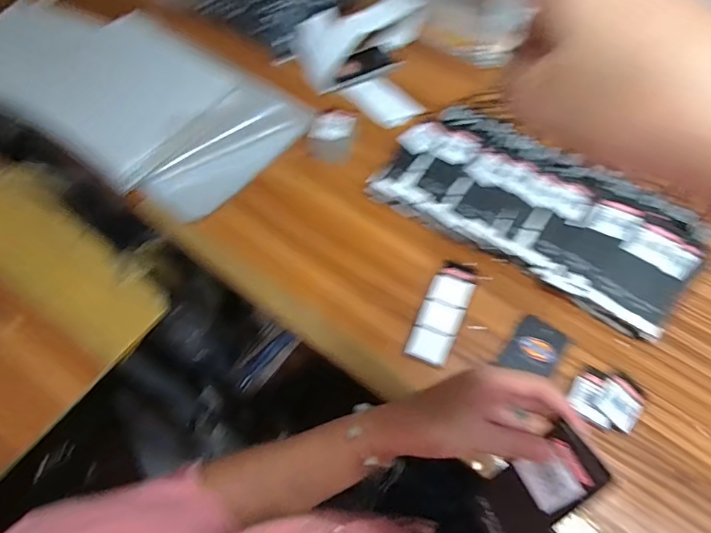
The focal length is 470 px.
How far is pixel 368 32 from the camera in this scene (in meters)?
0.674

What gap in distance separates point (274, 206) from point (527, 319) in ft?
1.006

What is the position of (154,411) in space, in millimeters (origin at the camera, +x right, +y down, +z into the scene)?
(-547, 394, 1269)

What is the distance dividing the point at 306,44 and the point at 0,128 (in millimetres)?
595

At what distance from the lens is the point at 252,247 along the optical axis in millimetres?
535

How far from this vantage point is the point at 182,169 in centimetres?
60.9

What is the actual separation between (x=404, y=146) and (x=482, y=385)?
34.1cm

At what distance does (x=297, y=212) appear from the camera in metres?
0.554

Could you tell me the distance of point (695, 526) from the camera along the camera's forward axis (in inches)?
15.92

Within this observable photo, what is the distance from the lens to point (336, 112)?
600mm

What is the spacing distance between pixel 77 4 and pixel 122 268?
701 mm

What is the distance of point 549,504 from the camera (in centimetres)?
30.7

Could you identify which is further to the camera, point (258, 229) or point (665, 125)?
point (258, 229)

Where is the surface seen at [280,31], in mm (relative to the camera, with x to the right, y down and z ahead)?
(-117, -370, 733)

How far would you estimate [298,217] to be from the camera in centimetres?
55.4

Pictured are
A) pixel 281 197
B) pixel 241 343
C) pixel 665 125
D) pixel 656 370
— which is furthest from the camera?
pixel 241 343

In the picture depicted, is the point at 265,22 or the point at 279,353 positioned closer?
the point at 265,22

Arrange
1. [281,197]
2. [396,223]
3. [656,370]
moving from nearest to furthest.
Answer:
[656,370] → [281,197] → [396,223]

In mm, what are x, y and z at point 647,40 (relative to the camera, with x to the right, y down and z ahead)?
(80, -62, 128)

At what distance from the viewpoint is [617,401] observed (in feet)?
1.453

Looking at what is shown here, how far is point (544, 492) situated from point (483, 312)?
0.208 m

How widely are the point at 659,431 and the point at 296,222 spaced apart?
1.402ft
